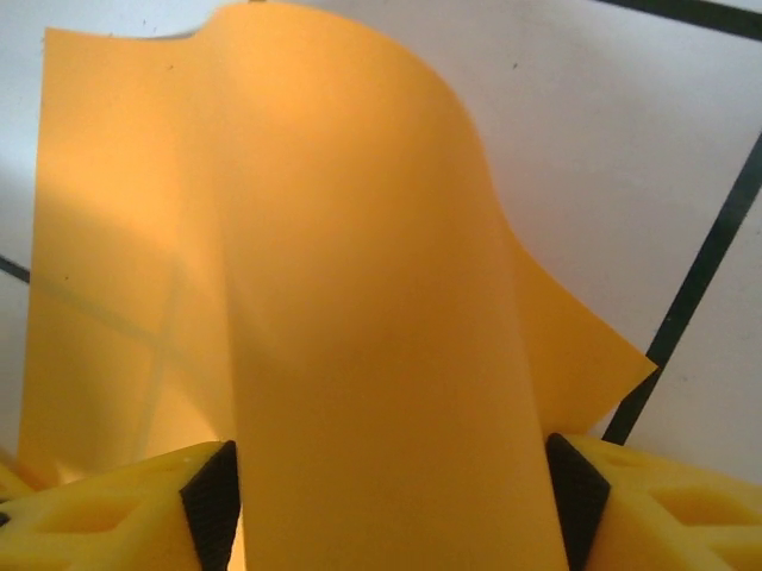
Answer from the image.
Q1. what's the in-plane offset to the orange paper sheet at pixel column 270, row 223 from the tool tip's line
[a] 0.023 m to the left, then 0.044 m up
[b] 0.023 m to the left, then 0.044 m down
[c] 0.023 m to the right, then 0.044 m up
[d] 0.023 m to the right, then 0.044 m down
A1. [a]

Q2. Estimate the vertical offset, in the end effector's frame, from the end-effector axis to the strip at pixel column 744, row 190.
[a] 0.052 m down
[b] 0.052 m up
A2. [b]

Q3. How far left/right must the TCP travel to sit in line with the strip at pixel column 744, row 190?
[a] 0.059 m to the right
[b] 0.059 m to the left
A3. [a]

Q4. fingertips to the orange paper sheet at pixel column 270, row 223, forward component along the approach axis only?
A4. 0.017 m

